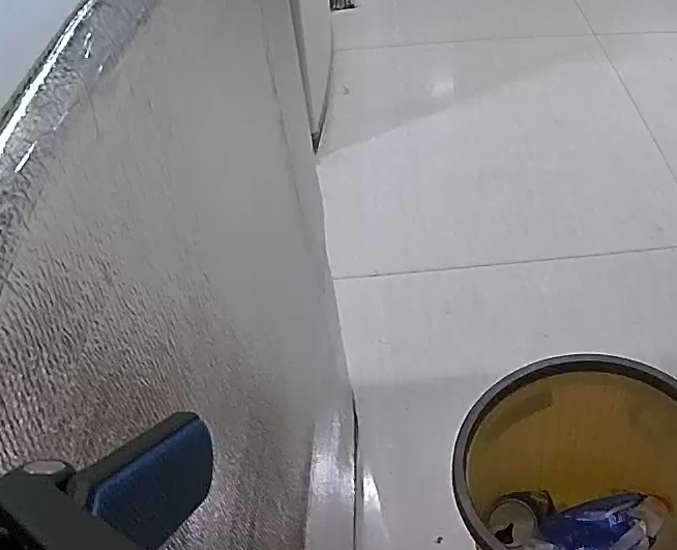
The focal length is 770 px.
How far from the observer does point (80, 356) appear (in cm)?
20.0

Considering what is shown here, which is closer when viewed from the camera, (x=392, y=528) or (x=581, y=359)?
(x=581, y=359)

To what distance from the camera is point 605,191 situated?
1.298 meters

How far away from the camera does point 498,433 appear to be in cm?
72.9

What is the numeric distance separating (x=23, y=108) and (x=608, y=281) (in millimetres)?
1080

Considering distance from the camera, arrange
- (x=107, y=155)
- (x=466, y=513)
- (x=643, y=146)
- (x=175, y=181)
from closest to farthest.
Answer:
(x=107, y=155)
(x=175, y=181)
(x=466, y=513)
(x=643, y=146)

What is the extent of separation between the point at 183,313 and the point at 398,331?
0.836m

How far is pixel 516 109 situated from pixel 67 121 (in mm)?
1425

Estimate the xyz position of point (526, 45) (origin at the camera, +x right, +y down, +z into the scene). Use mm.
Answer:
(432, -541, 1722)

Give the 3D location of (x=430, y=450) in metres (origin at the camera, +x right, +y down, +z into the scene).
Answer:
(0.113, 0.224, 0.966)

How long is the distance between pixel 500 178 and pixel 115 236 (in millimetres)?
1189

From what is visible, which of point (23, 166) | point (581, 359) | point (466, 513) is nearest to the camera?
point (23, 166)

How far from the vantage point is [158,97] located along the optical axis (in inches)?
11.04

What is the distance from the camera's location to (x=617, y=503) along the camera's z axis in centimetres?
72.1

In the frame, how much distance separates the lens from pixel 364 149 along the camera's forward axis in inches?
57.95

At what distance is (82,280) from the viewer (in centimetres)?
20.5

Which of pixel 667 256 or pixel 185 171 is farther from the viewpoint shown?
pixel 667 256

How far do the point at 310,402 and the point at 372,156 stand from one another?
2.972 ft

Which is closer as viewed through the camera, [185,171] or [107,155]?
[107,155]

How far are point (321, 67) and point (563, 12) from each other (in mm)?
733

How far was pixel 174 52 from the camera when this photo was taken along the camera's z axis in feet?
0.973

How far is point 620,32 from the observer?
68.17 inches

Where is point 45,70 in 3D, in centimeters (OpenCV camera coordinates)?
(-7.9, -5.2, 19.0)
